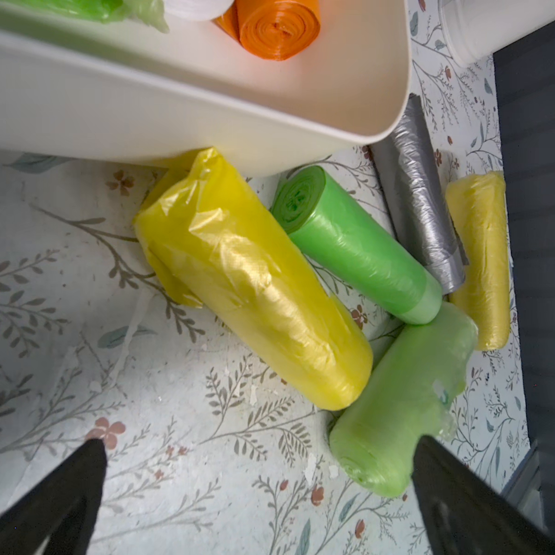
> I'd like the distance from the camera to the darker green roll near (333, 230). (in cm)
16.7 cm
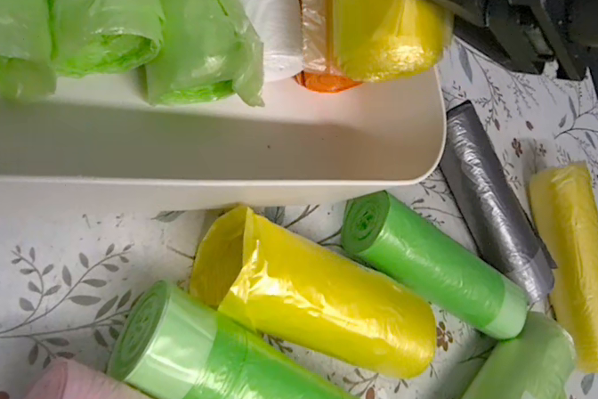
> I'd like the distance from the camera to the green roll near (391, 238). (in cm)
35.6 cm
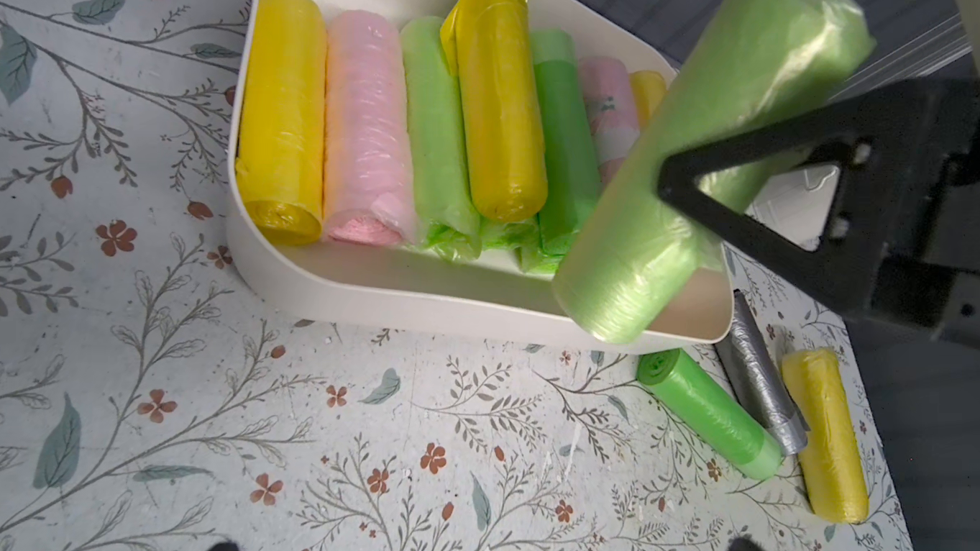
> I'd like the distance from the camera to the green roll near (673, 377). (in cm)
37.9 cm
